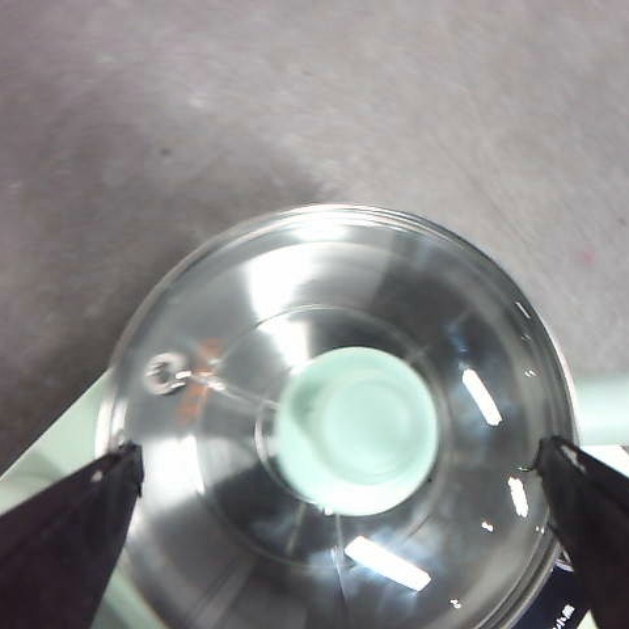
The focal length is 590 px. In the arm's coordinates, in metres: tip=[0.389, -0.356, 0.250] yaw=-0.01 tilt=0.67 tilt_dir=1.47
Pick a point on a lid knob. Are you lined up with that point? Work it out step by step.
Lid knob: at (355, 430)
Spot straight below the gripper: (338, 467)
Error right in the image ≈ 0.004 m
Error up in the image ≈ 0.009 m
Image right, in the arm's axes = (cos(yaw), sin(yaw)) = (cos(-0.01), sin(-0.01)) = (1.000, -0.010)
Image up, in the arm's axes = (-sin(yaw), cos(yaw)) = (0.010, 1.000)
Move = error right × image right + error up × image up = 0.004 × (1.000, -0.010) + 0.009 × (0.010, 1.000) = (0.004, 0.009) m
Goal = tip + move = (0.389, -0.356) + (0.004, 0.009) = (0.393, -0.347) m
Length of the move = √(0.004² + 0.009²) = 0.010 m
Lined up (within 0.02 m)? 0.010 < 0.02, so yes
